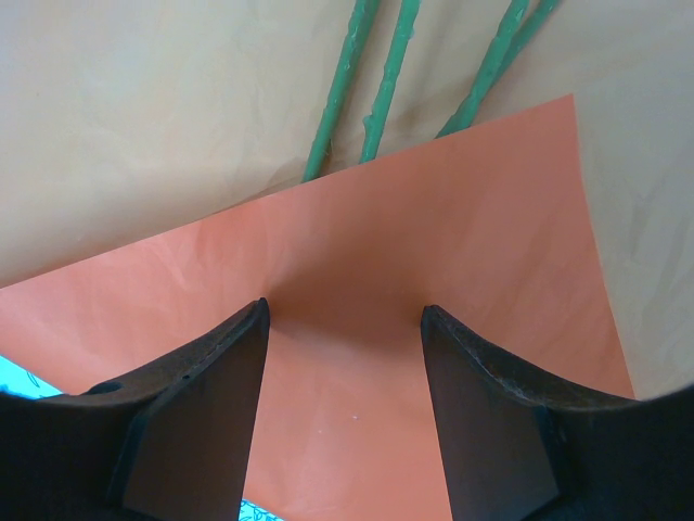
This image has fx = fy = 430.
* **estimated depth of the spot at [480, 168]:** 14.1 centimeters
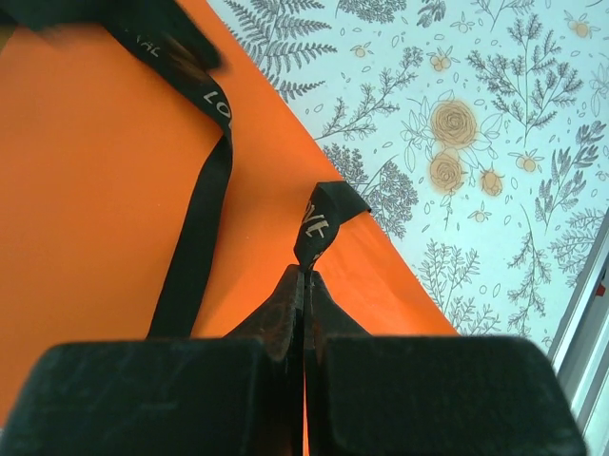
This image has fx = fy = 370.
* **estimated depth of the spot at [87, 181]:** 21.0 centimeters
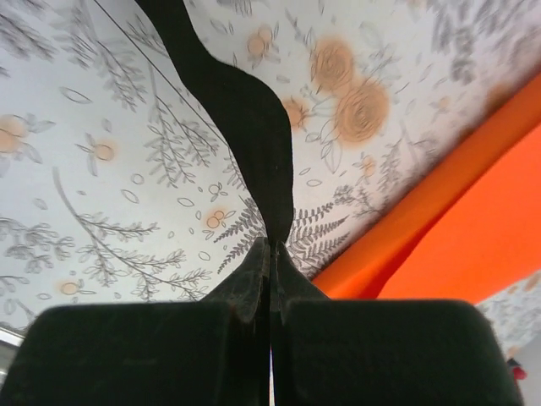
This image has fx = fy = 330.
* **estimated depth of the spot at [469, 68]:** 24.9 centimeters
